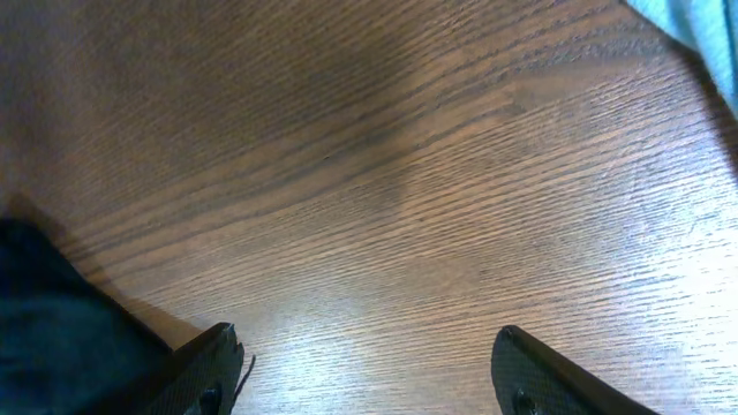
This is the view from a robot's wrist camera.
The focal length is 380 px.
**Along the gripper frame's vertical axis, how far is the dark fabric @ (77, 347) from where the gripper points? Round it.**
10 cm down.

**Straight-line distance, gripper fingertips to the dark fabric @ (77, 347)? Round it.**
22 cm.

